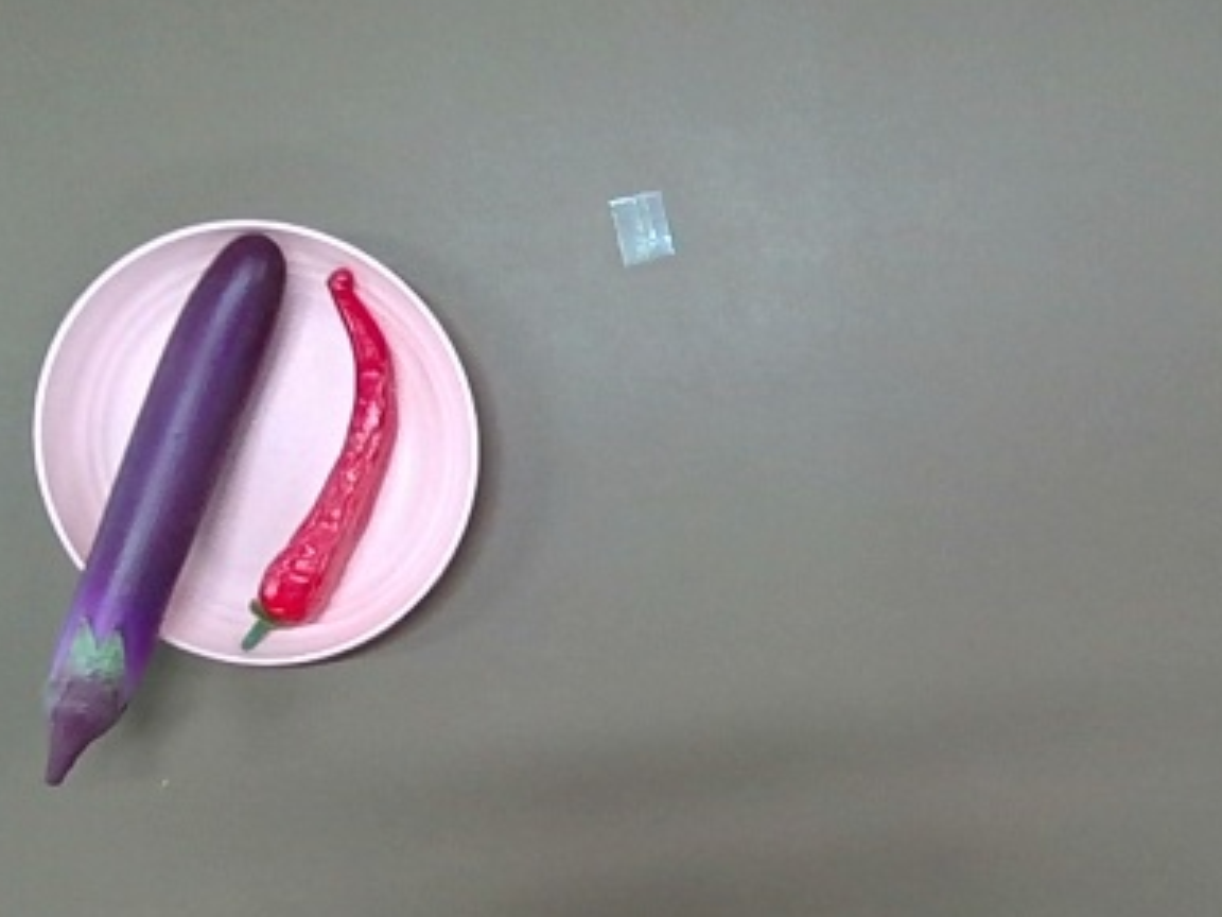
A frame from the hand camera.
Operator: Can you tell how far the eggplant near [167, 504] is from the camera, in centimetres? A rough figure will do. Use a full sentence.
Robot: Relative to the camera, the eggplant near [167, 504] sits at a depth of 53 cm.
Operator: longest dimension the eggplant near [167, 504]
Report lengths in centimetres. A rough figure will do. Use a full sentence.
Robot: The longest side of the eggplant near [167, 504] is approximately 26 cm.
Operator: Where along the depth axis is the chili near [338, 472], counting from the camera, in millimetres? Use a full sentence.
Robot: The chili near [338, 472] has a depth from the camera of 559 mm.
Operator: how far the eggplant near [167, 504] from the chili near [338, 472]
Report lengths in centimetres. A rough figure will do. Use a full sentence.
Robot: The real-world distance between the eggplant near [167, 504] and the chili near [338, 472] is approximately 7 cm.
